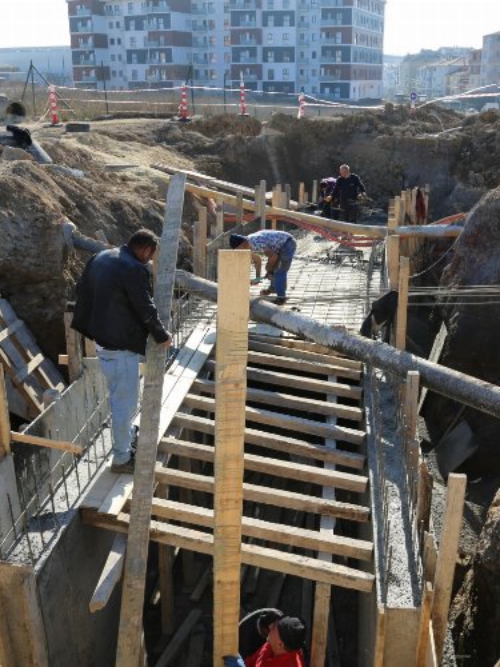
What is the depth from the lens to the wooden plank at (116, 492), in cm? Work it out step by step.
Opposite edges: (130, 475), (107, 514)
Actual size parallel to the image plane: about 33.4 cm
Size in the image = sqrt((130 - 107)^2 + (514 - 475)^2) = 45 px
Focal length: about 690 px
Depth = focal length * actual size / size in the image = 690 * 33.4 / 45 = 512.1 cm
